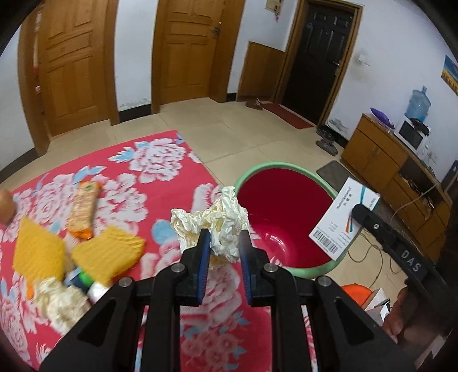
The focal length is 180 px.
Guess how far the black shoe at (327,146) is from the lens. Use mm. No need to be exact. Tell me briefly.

Roughly 1681 mm from the viewpoint.

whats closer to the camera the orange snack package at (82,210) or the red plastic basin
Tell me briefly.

Closer: the orange snack package

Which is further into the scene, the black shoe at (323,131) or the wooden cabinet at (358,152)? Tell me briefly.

The black shoe is the farther one.

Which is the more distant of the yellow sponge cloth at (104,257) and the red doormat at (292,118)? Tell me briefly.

The red doormat lies farther out.

